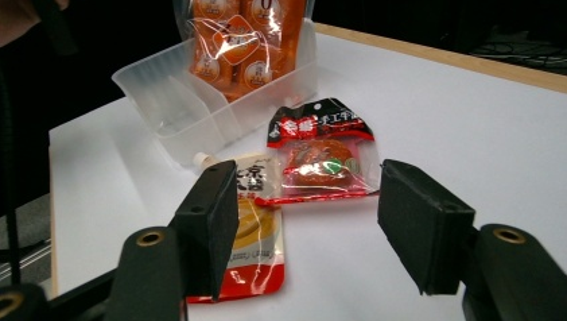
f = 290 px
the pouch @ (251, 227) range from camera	24.2 cm
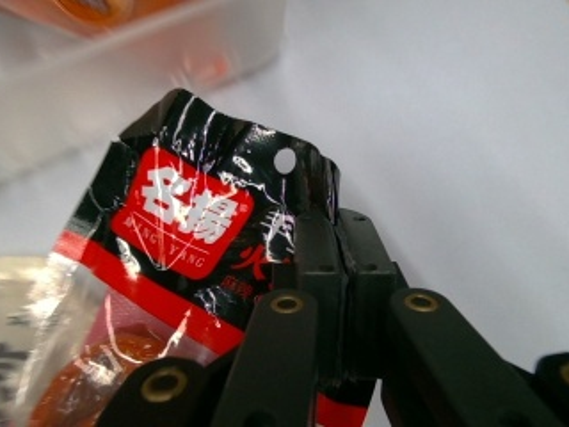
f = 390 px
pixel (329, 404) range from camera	8.5 cm
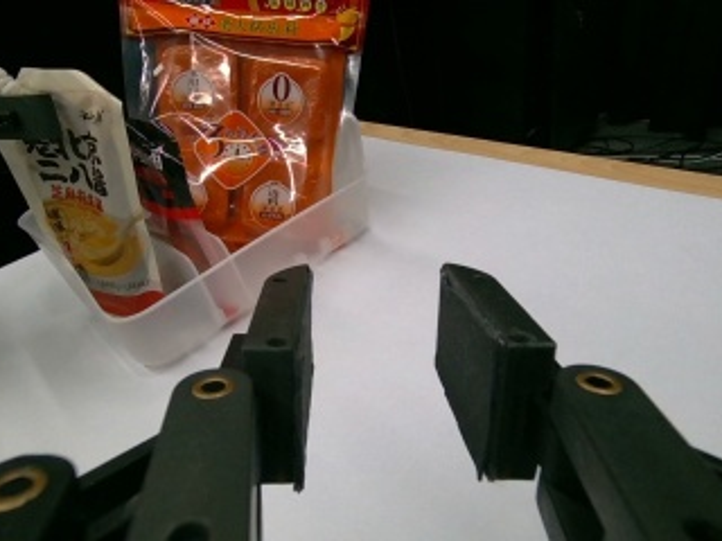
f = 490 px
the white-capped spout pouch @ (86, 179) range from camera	27.3 cm
